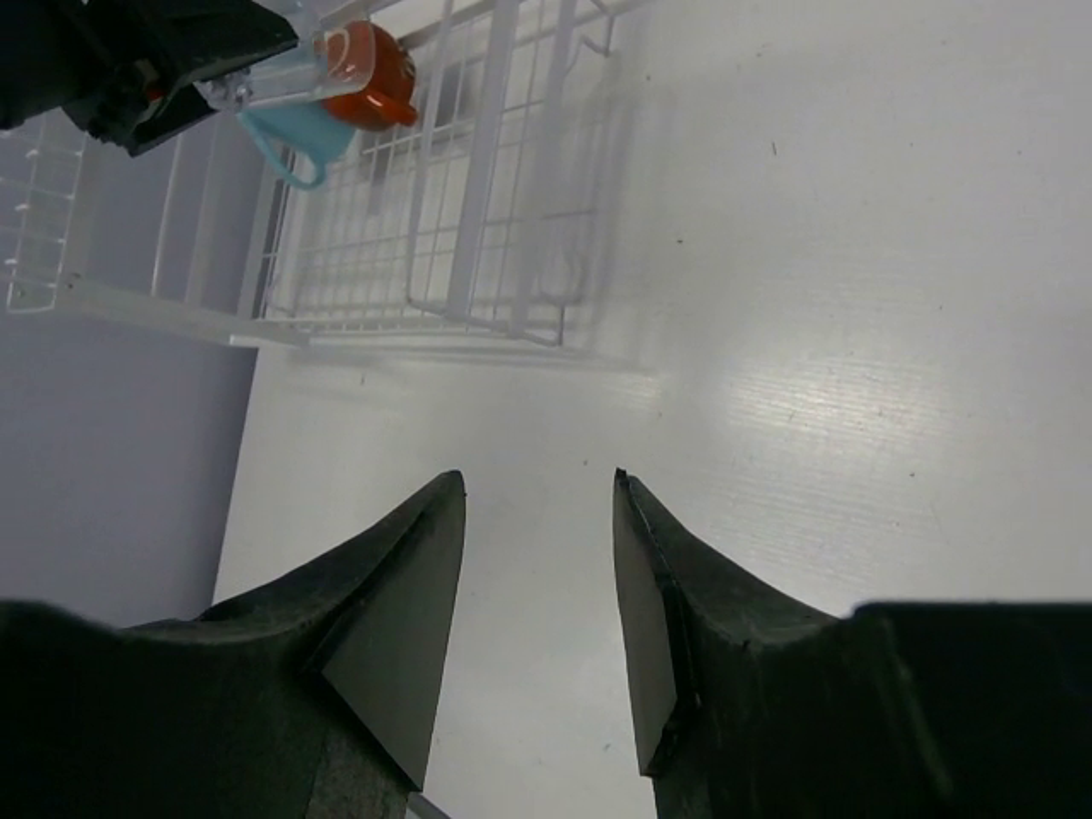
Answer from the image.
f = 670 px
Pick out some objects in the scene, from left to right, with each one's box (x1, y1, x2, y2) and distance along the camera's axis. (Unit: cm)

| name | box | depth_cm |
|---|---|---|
| white wire dish rack | [0, 0, 614, 346] | 41.3 |
| light blue mug | [237, 102, 357, 191] | 59.3 |
| orange mug | [321, 20, 418, 131] | 52.8 |

